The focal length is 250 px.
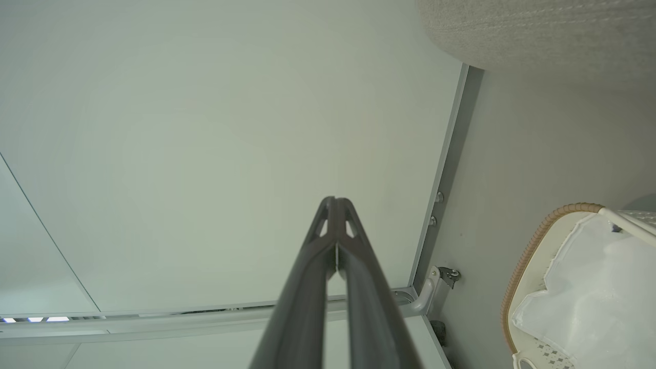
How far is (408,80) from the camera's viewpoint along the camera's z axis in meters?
0.634

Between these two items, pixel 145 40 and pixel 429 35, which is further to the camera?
pixel 145 40

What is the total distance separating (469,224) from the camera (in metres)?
0.749

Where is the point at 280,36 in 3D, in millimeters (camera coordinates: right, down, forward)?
(-105, -334, 564)

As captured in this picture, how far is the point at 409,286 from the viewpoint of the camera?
40.20 inches

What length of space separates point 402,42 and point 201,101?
0.502 metres

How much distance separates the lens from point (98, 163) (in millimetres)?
635

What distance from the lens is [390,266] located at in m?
0.955

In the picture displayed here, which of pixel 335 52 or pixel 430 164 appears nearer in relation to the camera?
pixel 335 52

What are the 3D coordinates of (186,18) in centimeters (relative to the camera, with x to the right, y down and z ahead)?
(-29.9, -35.4, 52.5)

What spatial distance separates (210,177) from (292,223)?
0.912 ft

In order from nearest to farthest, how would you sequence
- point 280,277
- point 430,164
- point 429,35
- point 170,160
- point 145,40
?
point 429,35
point 145,40
point 170,160
point 430,164
point 280,277

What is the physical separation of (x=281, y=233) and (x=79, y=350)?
2.389 feet

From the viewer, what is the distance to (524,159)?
0.553 metres

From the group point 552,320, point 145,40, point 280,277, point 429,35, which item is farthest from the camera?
point 280,277

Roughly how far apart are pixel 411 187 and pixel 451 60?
36.6 centimetres

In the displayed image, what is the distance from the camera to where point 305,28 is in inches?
22.09

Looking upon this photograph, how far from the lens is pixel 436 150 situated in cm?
73.6

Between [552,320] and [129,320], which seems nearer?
[552,320]

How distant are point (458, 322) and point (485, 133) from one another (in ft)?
1.997

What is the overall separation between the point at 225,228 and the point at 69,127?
46.0 cm

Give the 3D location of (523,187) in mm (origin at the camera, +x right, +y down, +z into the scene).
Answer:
(444, 8, 559)

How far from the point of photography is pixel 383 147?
0.715 metres
